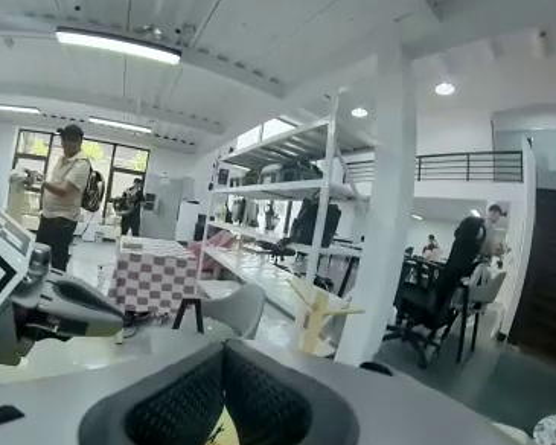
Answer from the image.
Pixel 300,98 sits 8.4 feet from the camera.
Seen from the camera, pixel 300,215 lies at a depth of 4.9 feet.
From the viewpoint of this photo, pixel 122,348 is 4.5 feet away.
From the lens, pixel 46,73 is about 6.3 feet away.
